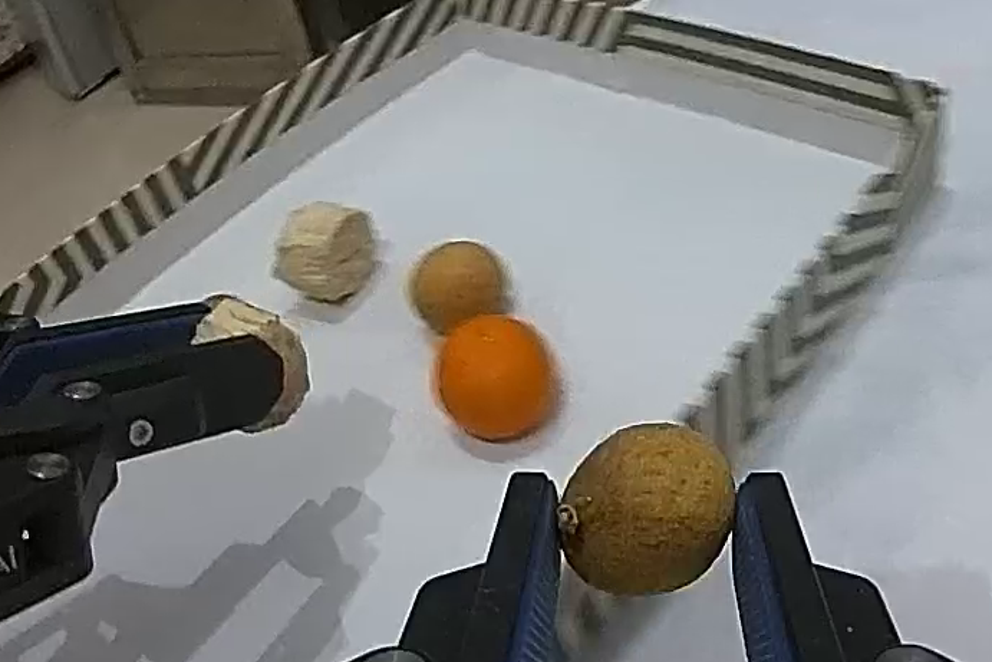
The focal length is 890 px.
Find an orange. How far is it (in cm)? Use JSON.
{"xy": [497, 376], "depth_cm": 21.5}
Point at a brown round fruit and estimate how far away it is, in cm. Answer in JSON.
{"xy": [649, 500], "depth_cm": 11.3}
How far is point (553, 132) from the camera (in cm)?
33.0
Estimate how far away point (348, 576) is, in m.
0.202
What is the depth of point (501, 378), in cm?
21.5
